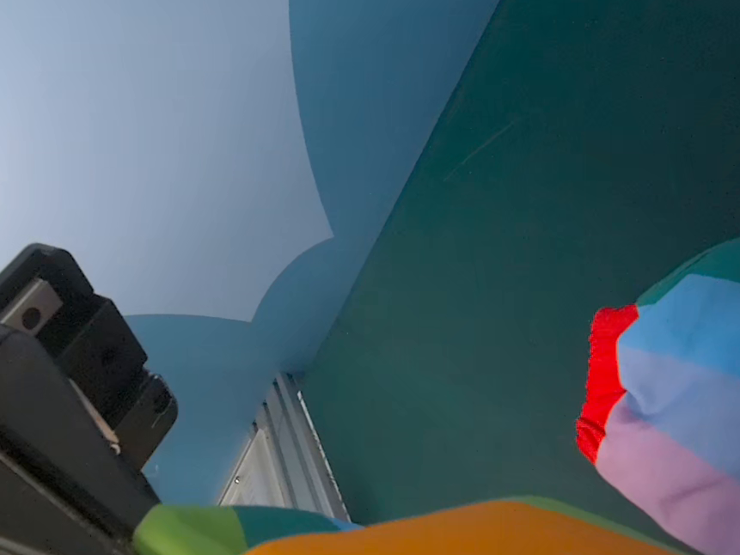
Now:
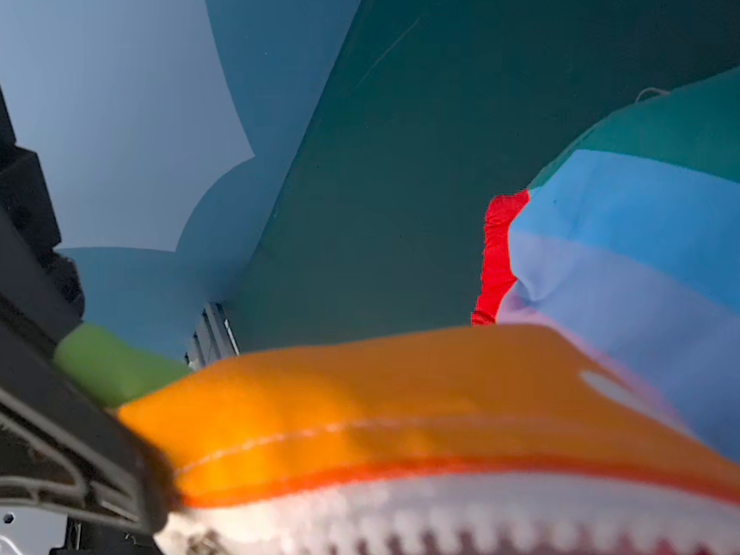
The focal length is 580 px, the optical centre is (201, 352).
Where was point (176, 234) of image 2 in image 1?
[252, 307]
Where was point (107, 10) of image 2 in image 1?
[206, 104]
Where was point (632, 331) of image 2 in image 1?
out of view
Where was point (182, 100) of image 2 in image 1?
[269, 185]
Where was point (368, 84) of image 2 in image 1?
[455, 181]
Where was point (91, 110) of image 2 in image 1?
[184, 191]
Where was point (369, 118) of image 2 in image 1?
[456, 213]
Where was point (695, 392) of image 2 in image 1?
out of view
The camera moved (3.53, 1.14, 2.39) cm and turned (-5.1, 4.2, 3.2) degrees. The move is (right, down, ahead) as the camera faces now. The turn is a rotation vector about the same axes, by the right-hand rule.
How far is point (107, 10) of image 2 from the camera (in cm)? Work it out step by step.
Match in image 1: (206, 104)
Lens distortion: small, but non-square pixels can throw off triangulation
Depth ~ 52.9 cm
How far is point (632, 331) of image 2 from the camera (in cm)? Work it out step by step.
Match in image 1: out of view, so can't triangulate
Depth ~ 21.1 cm
